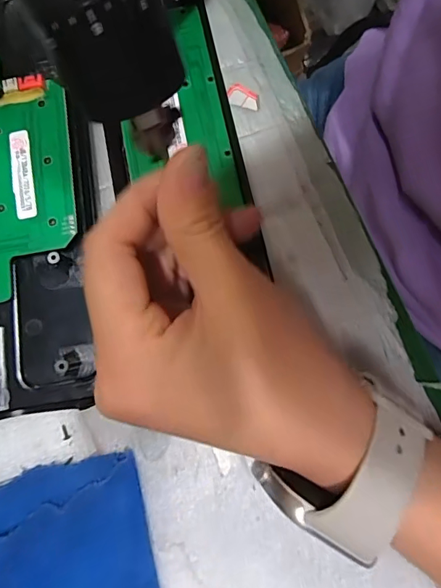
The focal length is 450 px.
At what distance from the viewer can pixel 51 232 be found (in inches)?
8.82

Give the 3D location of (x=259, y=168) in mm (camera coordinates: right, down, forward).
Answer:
(21, -73, 238)

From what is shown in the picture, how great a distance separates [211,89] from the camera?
8.86 inches

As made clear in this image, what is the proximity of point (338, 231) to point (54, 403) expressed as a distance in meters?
0.167

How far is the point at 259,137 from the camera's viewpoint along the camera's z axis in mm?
239

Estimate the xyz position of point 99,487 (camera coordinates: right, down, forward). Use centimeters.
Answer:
(-5.6, 8.1, 22.2)

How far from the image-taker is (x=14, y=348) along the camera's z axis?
22.8 centimetres

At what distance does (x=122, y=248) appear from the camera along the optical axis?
0.140 metres

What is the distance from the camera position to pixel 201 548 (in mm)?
224

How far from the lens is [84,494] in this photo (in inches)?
8.70

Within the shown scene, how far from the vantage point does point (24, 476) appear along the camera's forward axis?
225mm

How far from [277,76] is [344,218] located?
9.2 cm

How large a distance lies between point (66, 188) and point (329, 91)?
29.4cm

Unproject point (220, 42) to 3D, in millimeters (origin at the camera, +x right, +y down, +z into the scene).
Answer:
(0, -152, 242)

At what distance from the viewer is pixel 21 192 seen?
225 mm

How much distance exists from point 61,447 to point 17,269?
89 millimetres

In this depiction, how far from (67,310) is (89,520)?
93 millimetres
